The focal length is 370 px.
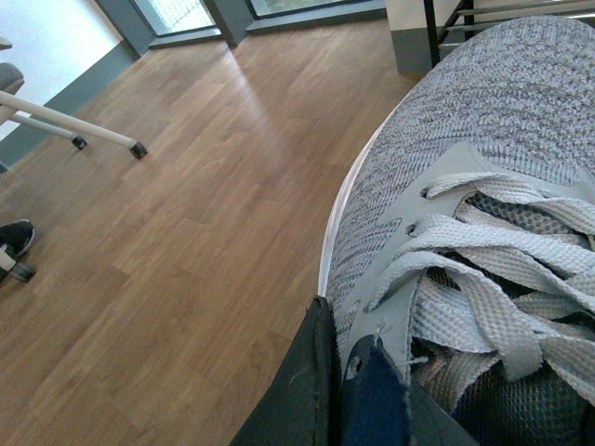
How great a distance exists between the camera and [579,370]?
2.68 inches

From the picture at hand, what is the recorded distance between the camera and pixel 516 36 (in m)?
0.15

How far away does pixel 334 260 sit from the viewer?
11.6cm

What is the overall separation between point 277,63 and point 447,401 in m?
1.58

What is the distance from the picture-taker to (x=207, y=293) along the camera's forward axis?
2.645 feet

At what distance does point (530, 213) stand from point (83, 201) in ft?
5.06

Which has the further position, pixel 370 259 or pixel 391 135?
pixel 391 135

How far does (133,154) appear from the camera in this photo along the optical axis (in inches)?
55.60

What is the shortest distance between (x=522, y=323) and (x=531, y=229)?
2.9cm

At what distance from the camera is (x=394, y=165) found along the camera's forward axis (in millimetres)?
121

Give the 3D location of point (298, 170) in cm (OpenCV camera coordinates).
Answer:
(0.4, -14.9, 95.7)

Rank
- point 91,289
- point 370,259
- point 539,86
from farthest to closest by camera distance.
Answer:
point 91,289 > point 539,86 > point 370,259

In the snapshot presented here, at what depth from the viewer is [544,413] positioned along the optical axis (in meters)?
0.08

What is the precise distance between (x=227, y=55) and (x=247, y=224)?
1.24 m

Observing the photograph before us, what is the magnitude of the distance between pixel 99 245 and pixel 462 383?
121.8 cm

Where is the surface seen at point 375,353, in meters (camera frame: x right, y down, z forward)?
(0.014, 0.022, 0.066)

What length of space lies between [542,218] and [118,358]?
87.5 cm

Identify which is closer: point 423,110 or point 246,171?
point 423,110

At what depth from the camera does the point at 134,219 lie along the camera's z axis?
1135 mm

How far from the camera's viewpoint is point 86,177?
1507mm

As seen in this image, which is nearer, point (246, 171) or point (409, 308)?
point (409, 308)

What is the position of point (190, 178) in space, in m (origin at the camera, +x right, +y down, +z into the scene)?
(-0.336, -0.155, 1.162)

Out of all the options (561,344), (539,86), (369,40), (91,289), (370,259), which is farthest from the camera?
(369,40)
